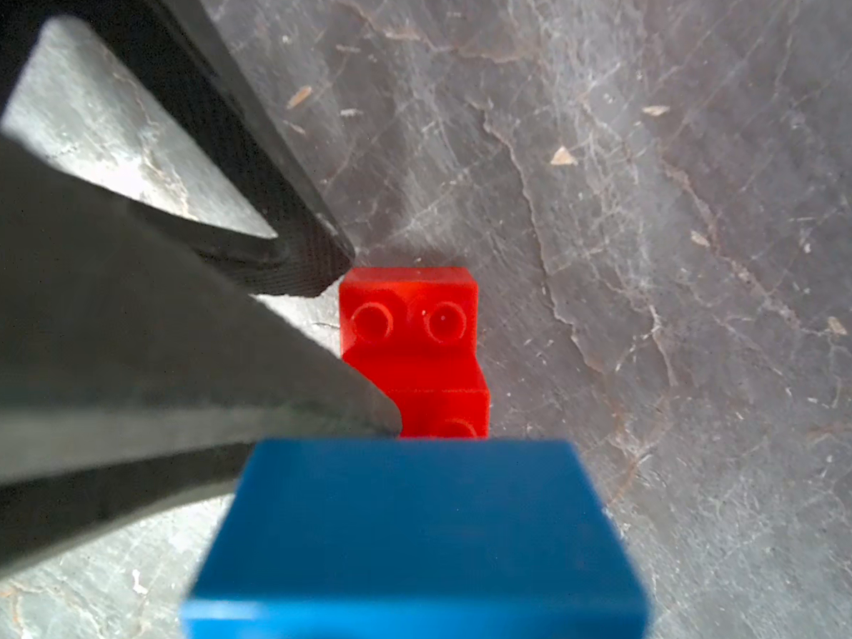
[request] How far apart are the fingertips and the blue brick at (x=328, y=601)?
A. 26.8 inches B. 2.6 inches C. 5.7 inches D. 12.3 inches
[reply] B.
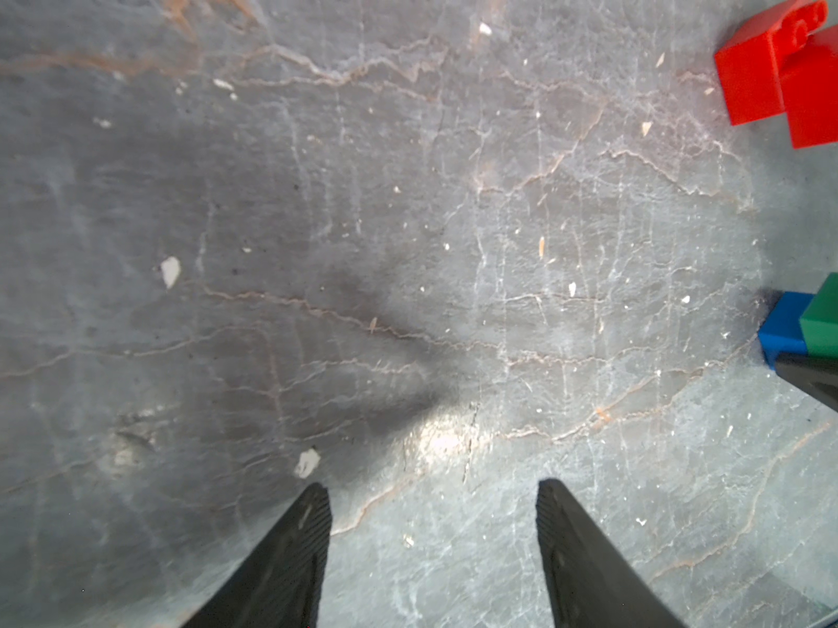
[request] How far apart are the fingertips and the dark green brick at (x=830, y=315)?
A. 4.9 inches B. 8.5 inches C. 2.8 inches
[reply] B.
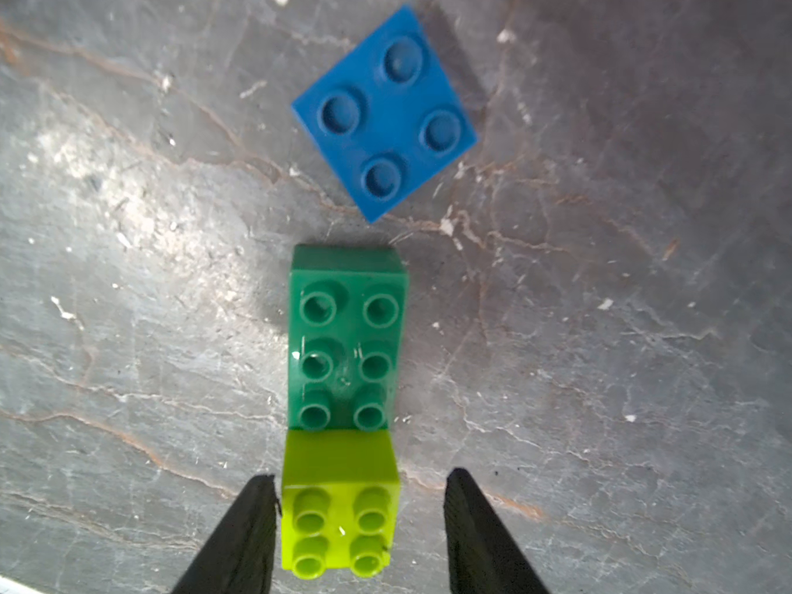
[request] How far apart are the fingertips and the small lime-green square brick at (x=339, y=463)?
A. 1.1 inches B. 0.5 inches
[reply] B.
